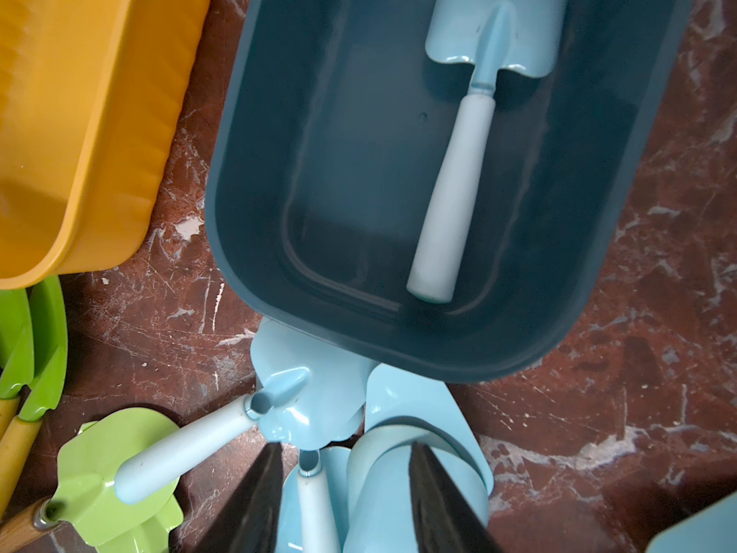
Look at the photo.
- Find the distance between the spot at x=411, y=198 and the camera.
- Around 19.2 cm
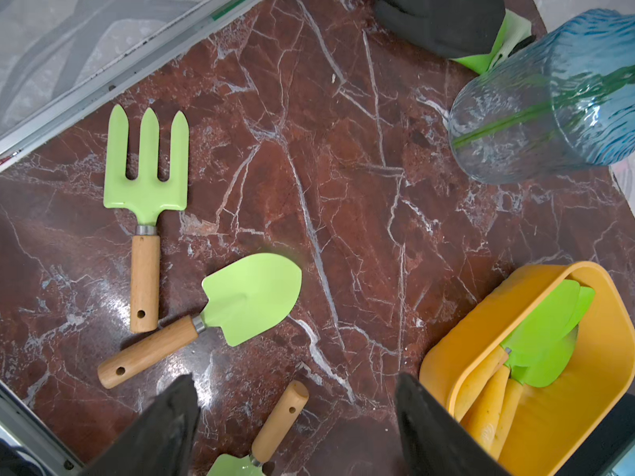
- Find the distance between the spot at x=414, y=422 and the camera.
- Around 8.2 cm
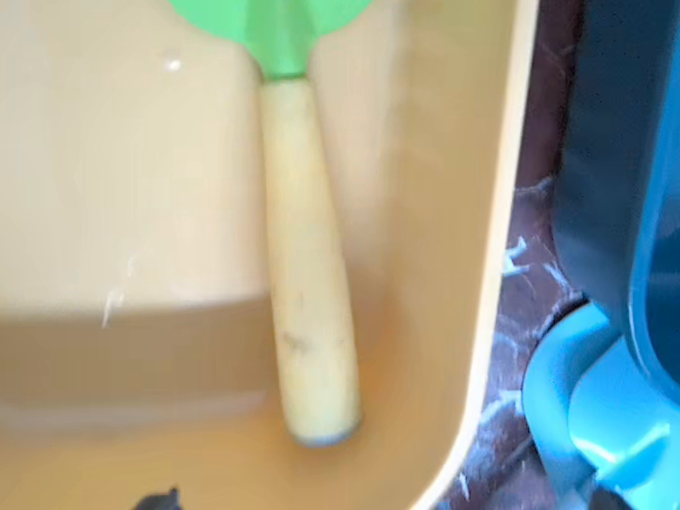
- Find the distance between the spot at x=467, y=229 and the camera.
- Around 16.9 cm
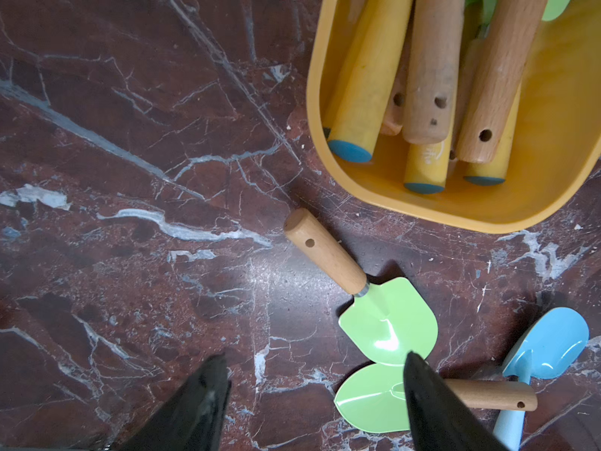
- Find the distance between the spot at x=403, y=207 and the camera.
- Around 13.3 cm
